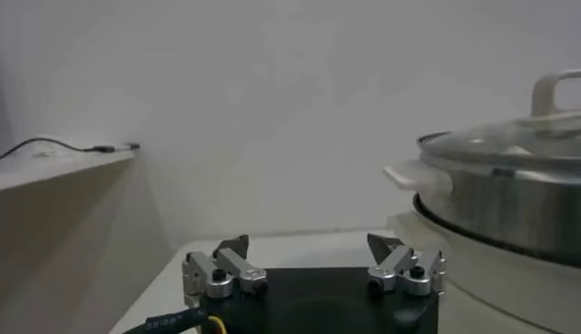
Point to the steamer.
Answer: [508, 191]
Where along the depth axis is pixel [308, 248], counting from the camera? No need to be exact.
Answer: Roughly 579 mm
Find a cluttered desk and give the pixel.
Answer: Not in the image
